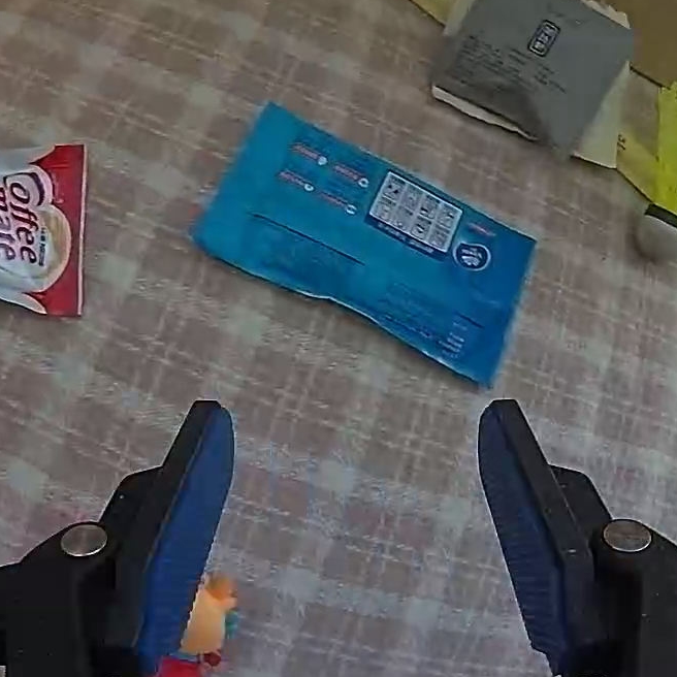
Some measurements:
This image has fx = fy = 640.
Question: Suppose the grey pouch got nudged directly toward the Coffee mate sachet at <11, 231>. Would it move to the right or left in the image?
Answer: left

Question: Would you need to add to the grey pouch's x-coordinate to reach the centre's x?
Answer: no

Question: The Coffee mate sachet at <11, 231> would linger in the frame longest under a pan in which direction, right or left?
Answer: left

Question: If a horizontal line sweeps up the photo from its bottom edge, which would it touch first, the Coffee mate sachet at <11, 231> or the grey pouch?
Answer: the Coffee mate sachet

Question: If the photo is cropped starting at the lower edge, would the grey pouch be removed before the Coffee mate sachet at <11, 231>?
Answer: no

